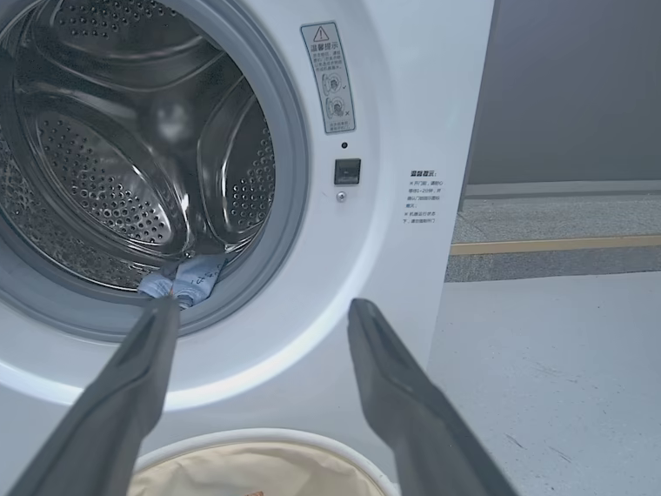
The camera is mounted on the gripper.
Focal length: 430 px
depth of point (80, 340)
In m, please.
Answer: Roughly 0.398m.
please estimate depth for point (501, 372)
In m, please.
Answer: Roughly 0.882m.
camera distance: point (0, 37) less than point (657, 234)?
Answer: Yes.
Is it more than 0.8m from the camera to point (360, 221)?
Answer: No.
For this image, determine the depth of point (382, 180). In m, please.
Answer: Roughly 0.375m.
